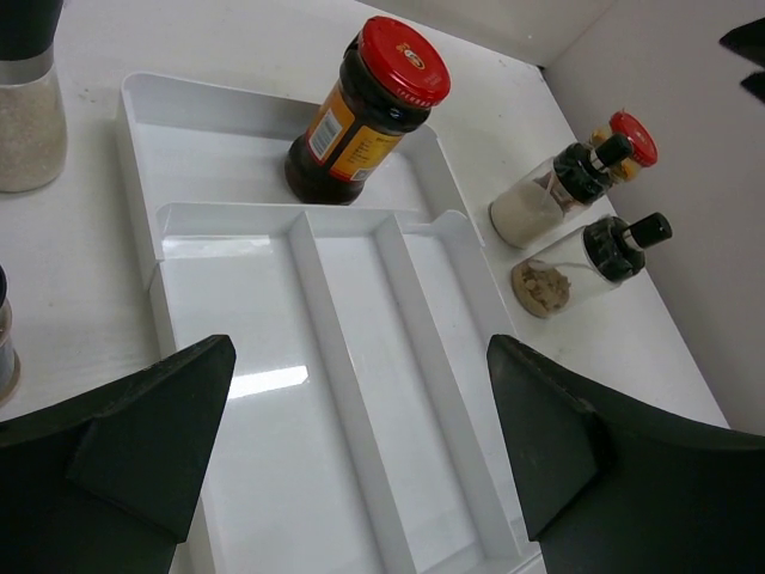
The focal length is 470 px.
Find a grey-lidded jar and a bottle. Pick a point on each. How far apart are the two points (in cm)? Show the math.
Grey-lidded jar: at (32, 122), depth ≈ 23.3 cm
Bottle: at (599, 256), depth ≈ 40.5 cm
Offset in the image plane ≈ 37.4 cm
Depth offset = 40.5 − 23.3 = 17.2 cm
Distance = √(offset in the image plane² + depth offset²) = √(37.4² + 17.2²) = 41.2 cm
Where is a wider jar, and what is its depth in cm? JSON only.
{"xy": [395, 74], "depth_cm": 27.0}
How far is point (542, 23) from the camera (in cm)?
72.5
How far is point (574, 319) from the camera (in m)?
0.511
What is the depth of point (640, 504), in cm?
6.5
